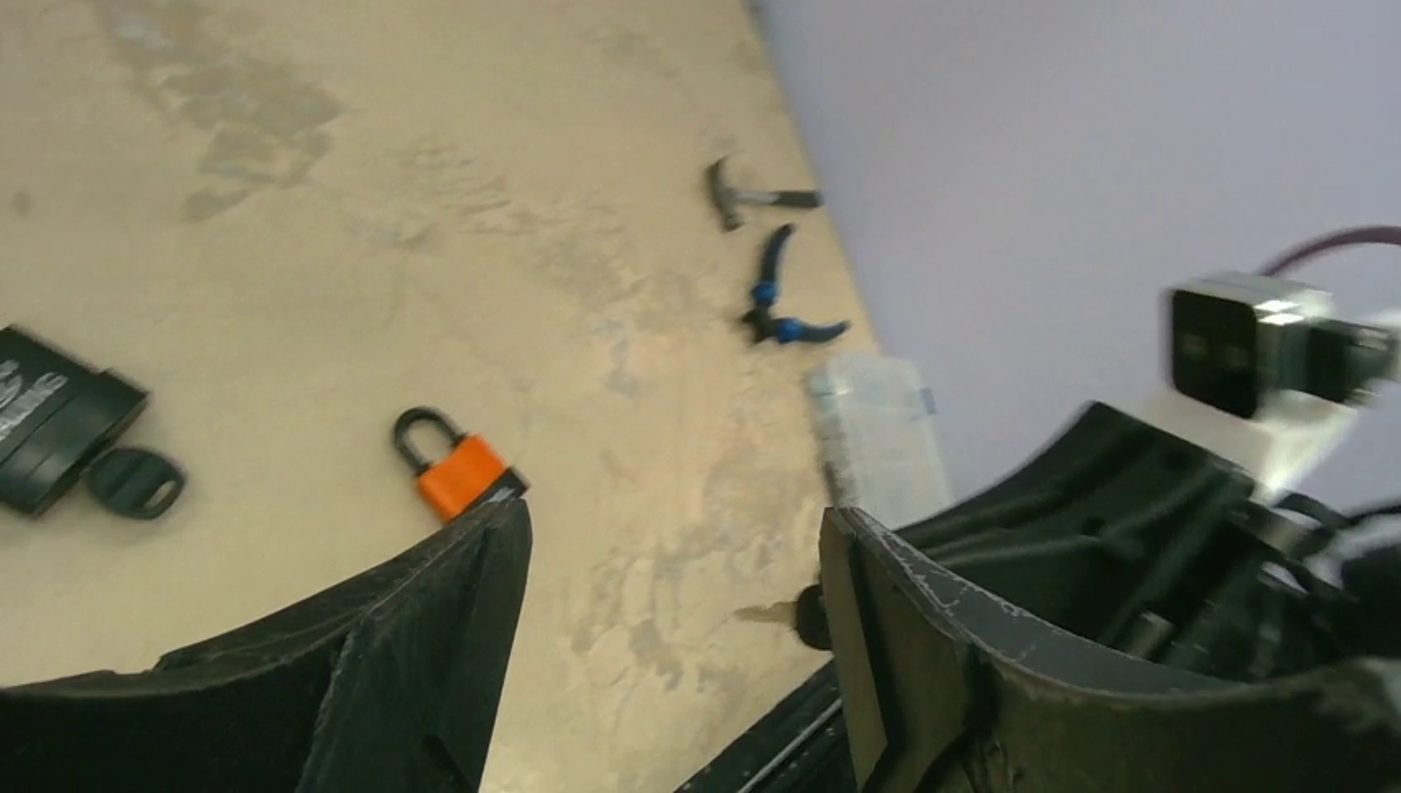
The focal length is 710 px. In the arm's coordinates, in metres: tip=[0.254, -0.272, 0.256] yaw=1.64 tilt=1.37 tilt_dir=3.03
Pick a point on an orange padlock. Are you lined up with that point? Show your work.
Orange padlock: pixel (455, 468)
Spot straight below the gripper: (318, 640)
Error right in the picture ≈ 0.040 m
Error up in the picture ≈ 0.085 m
Picture right, in the arm's axes = (cos(yaw), sin(yaw)) = (cos(1.64), sin(1.64)) = (-0.069, 0.998)
Picture up, in the arm's axes = (-sin(yaw), cos(yaw)) = (-0.998, -0.069)
Move = error right × picture right + error up × picture up = 0.040 × (-0.069, 0.998) + 0.085 × (-0.998, -0.069) = (-0.088, 0.034) m
Goal = tip + move = (0.254, -0.272) + (-0.088, 0.034) = (0.166, -0.238) m
Distance to move = √((-0.088)² + 0.034²) = 0.094 m
Lined up (within 0.02 m)? 0.094 ≥ 0.02, so no
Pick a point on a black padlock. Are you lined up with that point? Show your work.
Black padlock: pixel (50, 413)
Spot straight below the gripper: (318, 640)
Error right in the picture ≈ -0.113 m
Error up in the picture ≈ 0.063 m
Picture right, in the arm's axes = (cos(yaw), sin(yaw)) = (cos(1.64), sin(1.64)) = (-0.069, 0.998)
Picture up, in the arm's axes = (-sin(yaw), cos(yaw)) = (-0.998, -0.069)
Move = error right × picture right + error up × picture up = -0.113 × (-0.069, 0.998) + 0.063 × (-0.998, -0.069) = (-0.055, -0.117) m
Goal = tip + move = (0.254, -0.272) + (-0.055, -0.117) = (0.199, -0.389) m
Distance to move = √((-0.055)² + (-0.117)²) = 0.129 m
Lined up (within 0.02 m)? 0.129 ≥ 0.02, so no
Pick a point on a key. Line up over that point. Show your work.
Key: pixel (774, 615)
Spot straight below the gripper: (318, 640)
Error right in the picture ≈ 0.299 m
Error up in the picture ≈ 0.045 m
Picture right, in the arm's axes = (cos(yaw), sin(yaw)) = (cos(1.64), sin(1.64)) = (-0.069, 0.998)
Picture up, in the arm's axes = (-sin(yaw), cos(yaw)) = (-0.998, -0.069)
Move = error right × picture right + error up × picture up = 0.299 × (-0.069, 0.998) + 0.045 × (-0.998, -0.069) = (-0.066, 0.295) m
Goal = tip + move = (0.254, -0.272) + (-0.066, 0.295) = (0.188, 0.023) m
Distance to move = √((-0.066)² + 0.295²) = 0.302 m
Lined up already (within 0.02 m)? 0.302 ≥ 0.02, so no
